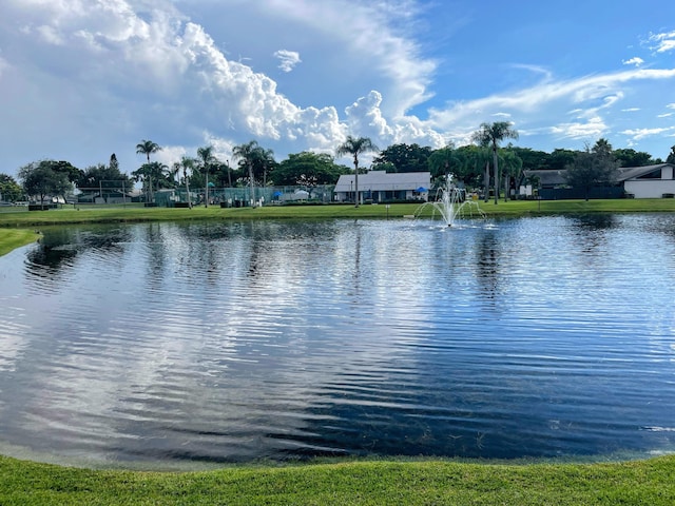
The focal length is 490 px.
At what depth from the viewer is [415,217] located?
48688 mm

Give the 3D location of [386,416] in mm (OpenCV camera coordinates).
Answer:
(632, 2113, 6363)

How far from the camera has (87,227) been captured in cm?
4875

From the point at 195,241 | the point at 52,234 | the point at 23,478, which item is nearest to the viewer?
the point at 23,478

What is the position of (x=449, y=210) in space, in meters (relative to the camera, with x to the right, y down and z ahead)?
(10.23, -3.89, 44.97)

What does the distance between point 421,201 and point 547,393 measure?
2723 inches

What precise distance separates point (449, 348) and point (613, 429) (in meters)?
3.43

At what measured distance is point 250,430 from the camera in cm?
609

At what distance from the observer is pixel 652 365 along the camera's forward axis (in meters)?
7.97

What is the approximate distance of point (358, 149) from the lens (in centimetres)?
6825

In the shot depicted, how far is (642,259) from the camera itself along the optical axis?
18.4 meters

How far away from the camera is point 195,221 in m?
53.1

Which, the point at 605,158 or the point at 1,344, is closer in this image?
the point at 1,344

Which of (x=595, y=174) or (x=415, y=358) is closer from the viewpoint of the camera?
(x=415, y=358)

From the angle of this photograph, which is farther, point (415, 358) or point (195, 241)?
point (195, 241)

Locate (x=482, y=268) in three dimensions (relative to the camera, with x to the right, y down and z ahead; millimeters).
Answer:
(5249, 554, 17875)

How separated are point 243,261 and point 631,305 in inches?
575

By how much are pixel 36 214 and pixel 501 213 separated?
53469mm

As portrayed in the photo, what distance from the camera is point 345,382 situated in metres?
7.61

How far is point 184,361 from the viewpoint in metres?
8.84

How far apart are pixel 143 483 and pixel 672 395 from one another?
6.78 m

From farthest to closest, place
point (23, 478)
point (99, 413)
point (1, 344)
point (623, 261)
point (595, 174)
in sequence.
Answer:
point (595, 174)
point (623, 261)
point (1, 344)
point (99, 413)
point (23, 478)

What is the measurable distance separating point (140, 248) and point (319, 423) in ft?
80.4
